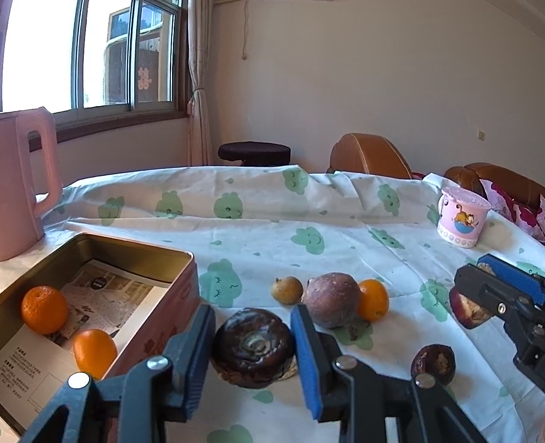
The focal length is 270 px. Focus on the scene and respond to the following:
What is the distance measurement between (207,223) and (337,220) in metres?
0.202

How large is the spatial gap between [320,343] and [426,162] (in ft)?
9.089

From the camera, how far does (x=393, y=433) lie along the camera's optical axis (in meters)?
0.119

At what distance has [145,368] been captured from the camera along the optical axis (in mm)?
66

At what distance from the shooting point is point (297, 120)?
2363mm

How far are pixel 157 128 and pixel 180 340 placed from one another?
199.9cm

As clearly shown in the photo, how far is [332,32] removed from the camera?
1.980m

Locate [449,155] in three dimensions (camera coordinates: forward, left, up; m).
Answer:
(2.226, -1.797, 0.700)

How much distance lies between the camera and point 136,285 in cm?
23.3

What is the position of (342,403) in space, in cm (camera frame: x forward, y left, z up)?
(6.2, -2.1, -5.1)

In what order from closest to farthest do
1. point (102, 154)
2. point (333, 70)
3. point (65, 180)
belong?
point (65, 180) → point (102, 154) → point (333, 70)

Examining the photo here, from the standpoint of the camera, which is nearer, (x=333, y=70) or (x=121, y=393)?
(x=121, y=393)

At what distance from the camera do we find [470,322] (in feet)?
0.397

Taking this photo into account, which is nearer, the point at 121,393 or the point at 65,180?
the point at 121,393

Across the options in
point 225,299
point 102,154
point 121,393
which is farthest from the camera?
point 102,154

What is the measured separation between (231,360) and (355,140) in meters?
1.540

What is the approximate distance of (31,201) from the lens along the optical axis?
27.7cm

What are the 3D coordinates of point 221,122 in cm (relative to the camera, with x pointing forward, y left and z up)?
(244.5, 47.9, 97.0)

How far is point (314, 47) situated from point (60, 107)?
6.857ft

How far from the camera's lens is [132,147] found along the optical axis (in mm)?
1522

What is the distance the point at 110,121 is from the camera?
125.9cm

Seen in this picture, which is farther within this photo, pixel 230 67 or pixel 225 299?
pixel 230 67

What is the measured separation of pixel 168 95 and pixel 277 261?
2.187 metres
